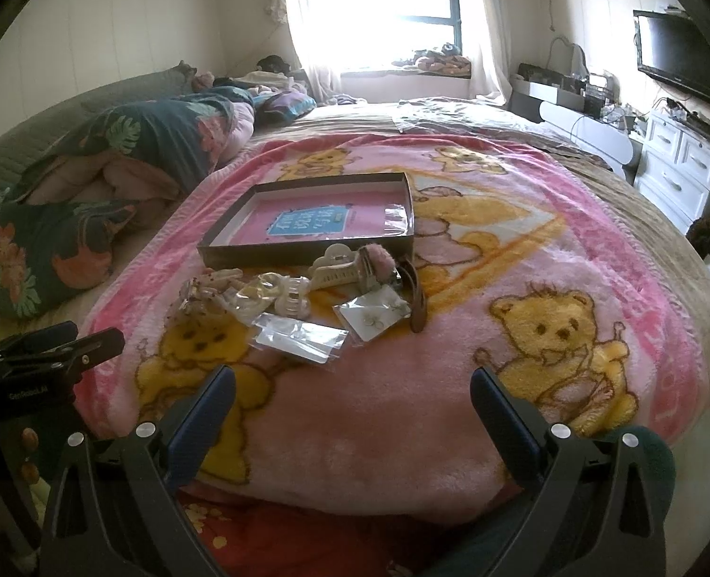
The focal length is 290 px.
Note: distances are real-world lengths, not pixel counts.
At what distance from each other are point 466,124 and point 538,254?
755 mm

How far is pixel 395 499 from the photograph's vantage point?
18.6 centimetres

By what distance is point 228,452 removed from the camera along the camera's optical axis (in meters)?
0.21

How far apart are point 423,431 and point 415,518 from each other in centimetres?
9.1

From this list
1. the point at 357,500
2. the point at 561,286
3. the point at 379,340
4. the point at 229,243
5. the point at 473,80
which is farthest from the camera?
the point at 473,80

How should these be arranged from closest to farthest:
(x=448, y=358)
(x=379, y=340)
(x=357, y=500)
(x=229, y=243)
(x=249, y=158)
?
(x=357, y=500)
(x=448, y=358)
(x=379, y=340)
(x=229, y=243)
(x=249, y=158)

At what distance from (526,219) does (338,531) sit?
50.0 cm

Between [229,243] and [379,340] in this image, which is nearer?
[379,340]

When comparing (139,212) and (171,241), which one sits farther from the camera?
(139,212)

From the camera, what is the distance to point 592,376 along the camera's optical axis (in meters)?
0.20

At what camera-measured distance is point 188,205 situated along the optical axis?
1.843ft

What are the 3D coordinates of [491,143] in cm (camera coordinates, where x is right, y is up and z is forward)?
(40.9, 43.1, 71.9)

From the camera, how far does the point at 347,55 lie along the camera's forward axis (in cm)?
228.3

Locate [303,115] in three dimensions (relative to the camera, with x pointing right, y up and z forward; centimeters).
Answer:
(-28.3, 95.5, 138.0)

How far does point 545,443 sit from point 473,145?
0.86m

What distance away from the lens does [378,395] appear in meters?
0.23

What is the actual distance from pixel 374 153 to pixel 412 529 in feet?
2.50

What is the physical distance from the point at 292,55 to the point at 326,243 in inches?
113.02

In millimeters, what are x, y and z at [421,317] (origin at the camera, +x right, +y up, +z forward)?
(63, -27, 270)

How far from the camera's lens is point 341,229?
421 mm

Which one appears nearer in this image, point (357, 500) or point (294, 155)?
point (357, 500)

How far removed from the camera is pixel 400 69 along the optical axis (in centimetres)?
223.4

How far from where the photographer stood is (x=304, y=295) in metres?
0.29
